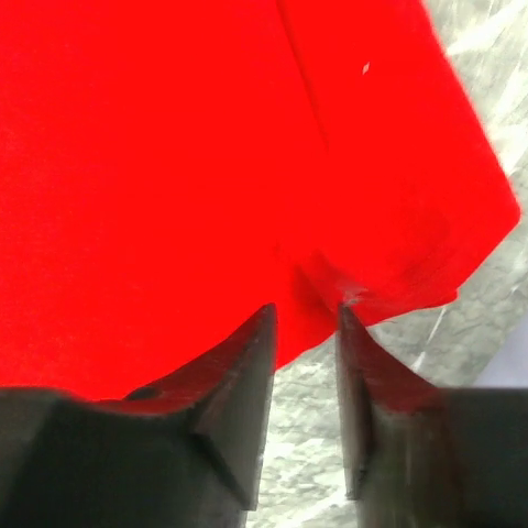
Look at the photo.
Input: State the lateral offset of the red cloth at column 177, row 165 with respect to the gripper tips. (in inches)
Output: left 1.6in
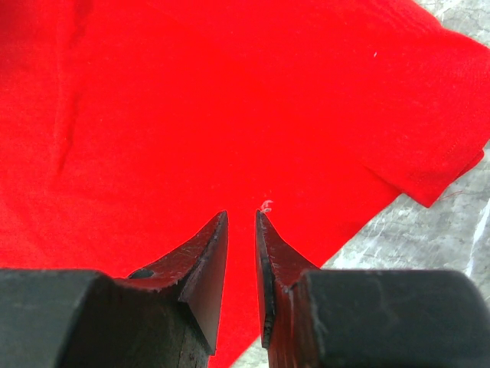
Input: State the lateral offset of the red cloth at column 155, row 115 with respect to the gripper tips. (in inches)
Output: left 2.7in
